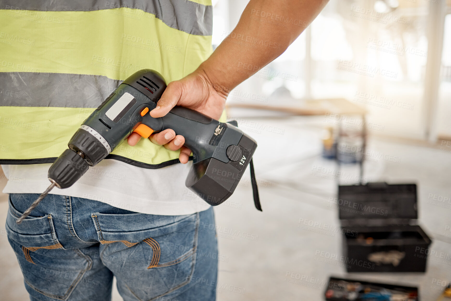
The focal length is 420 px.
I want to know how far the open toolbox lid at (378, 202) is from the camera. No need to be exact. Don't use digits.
one hundred ninety-three centimetres
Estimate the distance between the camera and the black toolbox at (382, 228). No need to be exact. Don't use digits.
one hundred ninety centimetres
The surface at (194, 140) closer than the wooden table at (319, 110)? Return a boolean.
true
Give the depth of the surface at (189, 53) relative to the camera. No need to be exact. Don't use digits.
ninety centimetres
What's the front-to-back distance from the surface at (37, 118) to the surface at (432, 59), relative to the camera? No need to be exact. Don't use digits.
two hundred ninety-five centimetres
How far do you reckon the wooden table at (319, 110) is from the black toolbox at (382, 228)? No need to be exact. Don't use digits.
ninety-one centimetres
